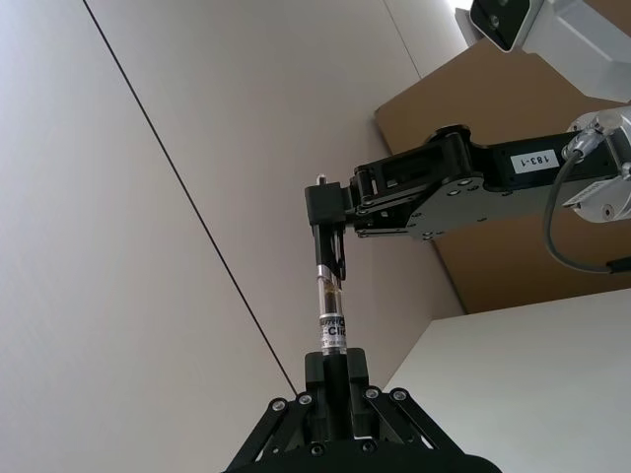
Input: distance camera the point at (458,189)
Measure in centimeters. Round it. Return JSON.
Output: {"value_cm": 18}
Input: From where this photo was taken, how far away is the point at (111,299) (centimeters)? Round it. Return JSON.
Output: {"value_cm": 46}
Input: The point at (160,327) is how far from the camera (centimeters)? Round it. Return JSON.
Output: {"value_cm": 49}
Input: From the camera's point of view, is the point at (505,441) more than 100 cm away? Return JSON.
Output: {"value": false}
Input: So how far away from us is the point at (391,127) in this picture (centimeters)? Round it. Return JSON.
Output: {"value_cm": 96}
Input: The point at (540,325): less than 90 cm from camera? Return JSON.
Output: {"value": true}
